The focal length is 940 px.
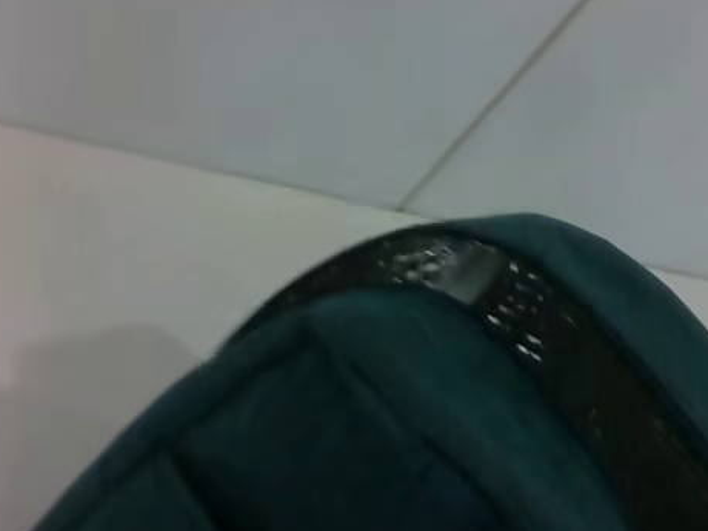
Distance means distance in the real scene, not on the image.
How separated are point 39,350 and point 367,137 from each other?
191mm

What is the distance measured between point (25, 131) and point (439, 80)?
184 mm

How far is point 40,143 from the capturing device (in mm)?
407

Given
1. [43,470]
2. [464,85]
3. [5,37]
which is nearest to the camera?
[43,470]

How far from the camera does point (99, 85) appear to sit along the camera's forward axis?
0.399 meters

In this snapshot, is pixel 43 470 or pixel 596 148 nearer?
pixel 43 470

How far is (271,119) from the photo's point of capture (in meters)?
0.436

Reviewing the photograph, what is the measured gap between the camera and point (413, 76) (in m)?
0.432

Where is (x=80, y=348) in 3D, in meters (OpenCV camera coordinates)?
(-0.102, 0.031, 0.356)

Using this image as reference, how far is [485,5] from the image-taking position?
40.6 cm

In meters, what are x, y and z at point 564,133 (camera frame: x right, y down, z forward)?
(0.110, -0.069, 0.489)

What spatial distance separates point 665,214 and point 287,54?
0.286 meters

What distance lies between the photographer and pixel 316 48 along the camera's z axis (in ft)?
1.334

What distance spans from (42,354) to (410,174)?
0.721ft

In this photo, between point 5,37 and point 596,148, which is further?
point 596,148

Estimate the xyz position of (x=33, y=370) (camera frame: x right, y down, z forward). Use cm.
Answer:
(-11.4, 3.7, 34.0)

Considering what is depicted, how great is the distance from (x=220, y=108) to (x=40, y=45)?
0.081 meters

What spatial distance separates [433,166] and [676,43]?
0.132 m

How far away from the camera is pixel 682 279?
646mm

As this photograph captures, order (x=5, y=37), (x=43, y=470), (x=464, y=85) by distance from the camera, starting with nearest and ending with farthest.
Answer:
(x=43, y=470) < (x=5, y=37) < (x=464, y=85)

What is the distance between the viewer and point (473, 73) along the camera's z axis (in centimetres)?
43.9

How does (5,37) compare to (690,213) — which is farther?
(690,213)

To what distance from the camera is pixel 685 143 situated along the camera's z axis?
520mm
